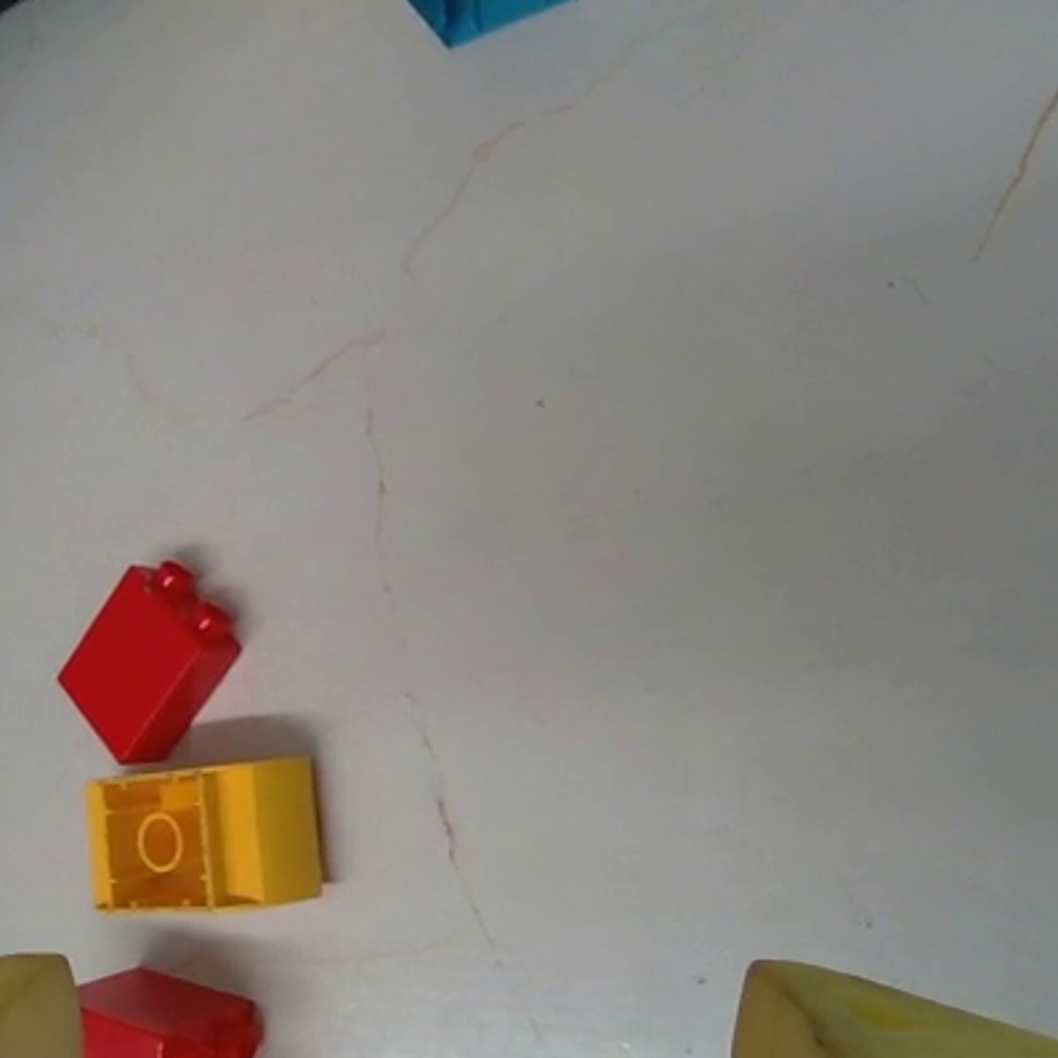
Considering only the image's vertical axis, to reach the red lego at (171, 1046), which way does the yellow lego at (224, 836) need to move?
Down
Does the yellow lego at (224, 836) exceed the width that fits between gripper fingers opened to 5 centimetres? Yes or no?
No
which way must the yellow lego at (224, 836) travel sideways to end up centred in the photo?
Right
